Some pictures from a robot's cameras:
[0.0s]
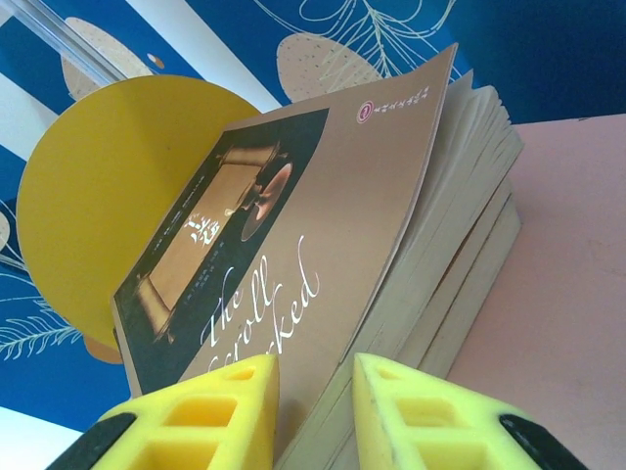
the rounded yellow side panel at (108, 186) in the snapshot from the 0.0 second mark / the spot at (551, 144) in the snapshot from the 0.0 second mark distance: 242 mm
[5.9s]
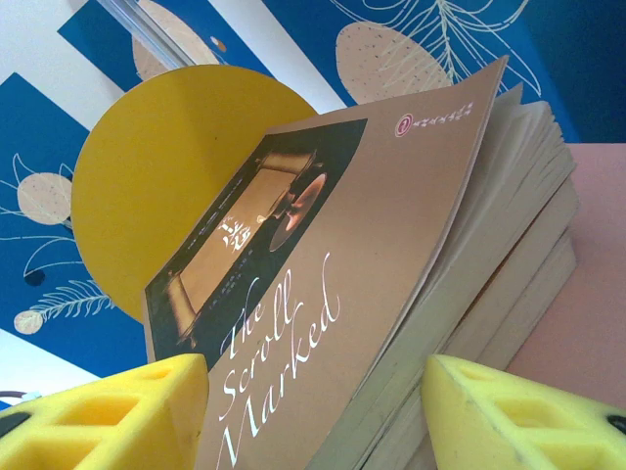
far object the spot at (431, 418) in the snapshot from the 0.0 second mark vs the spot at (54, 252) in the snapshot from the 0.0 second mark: the spot at (54, 252) in the snapshot from the 0.0 second mark
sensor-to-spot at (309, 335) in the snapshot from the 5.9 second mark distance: 105 mm
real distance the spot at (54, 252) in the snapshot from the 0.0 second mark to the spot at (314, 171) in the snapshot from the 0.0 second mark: 188 mm
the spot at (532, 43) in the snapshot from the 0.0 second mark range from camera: 301 mm
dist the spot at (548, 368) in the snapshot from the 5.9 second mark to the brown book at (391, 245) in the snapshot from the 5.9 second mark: 54 mm
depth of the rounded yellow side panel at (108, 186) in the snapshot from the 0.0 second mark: 244 mm
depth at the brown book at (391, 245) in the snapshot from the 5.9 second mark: 96 mm
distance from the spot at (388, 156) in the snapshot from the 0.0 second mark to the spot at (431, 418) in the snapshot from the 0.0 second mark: 69 mm
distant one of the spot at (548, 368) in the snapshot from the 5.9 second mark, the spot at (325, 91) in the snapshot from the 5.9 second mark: the spot at (325, 91) in the snapshot from the 5.9 second mark
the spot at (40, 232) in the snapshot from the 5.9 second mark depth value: 764 mm
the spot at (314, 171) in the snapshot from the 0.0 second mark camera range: 141 mm
